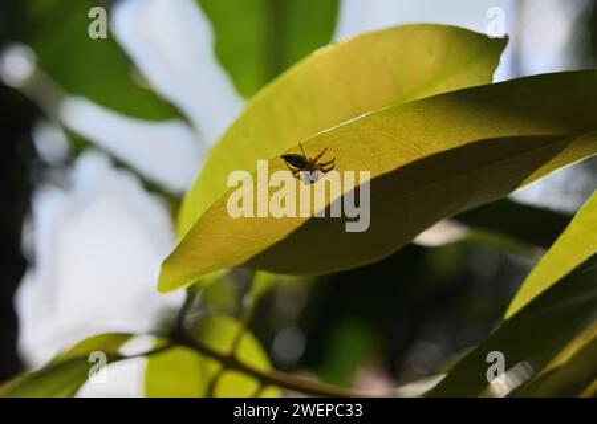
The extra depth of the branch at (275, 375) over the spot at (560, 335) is 1.9 inches.
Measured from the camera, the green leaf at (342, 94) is 12.9 inches away.
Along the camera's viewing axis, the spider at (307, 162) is 11.2 inches out.
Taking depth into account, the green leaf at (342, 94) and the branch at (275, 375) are 2.9 inches apart.
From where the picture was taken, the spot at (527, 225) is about 15.0 inches away.
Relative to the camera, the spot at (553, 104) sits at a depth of 10.8 inches.
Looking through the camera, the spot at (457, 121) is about 10.7 inches away.
